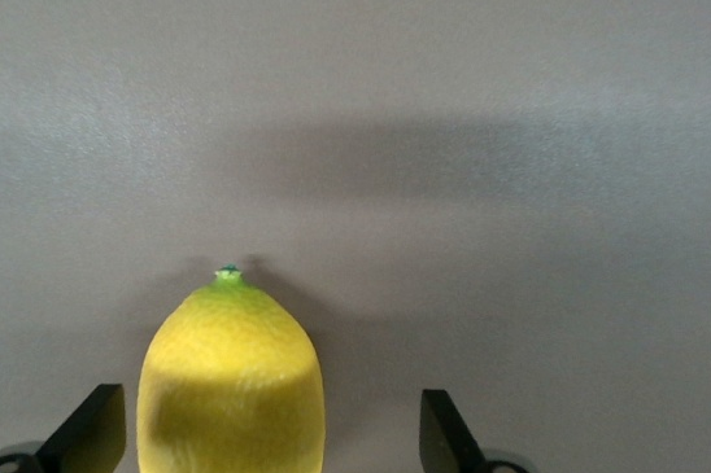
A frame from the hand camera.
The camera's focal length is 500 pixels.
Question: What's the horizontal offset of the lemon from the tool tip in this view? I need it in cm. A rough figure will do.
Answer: 1 centimeter to the left

